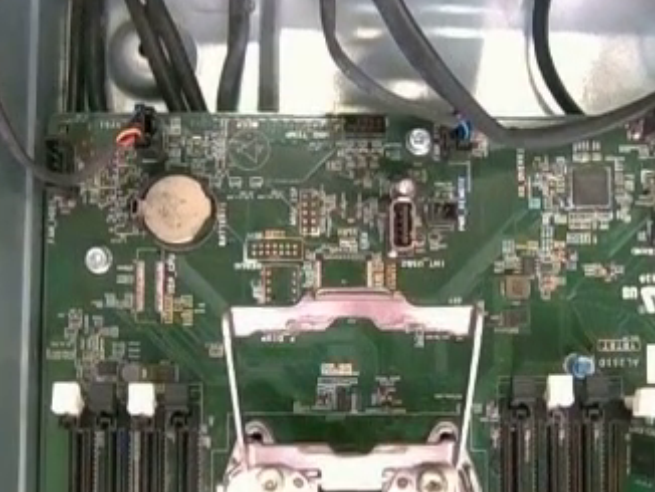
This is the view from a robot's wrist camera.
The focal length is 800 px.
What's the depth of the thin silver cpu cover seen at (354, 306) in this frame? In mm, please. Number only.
220

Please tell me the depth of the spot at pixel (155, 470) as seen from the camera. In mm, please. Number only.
226

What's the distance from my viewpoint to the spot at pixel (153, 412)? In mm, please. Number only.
217

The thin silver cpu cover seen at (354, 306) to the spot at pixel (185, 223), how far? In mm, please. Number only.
55

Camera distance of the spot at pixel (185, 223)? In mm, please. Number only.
232

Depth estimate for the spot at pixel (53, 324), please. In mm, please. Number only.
235

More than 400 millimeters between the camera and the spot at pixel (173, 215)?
No.

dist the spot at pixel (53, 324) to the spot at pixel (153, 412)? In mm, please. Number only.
43

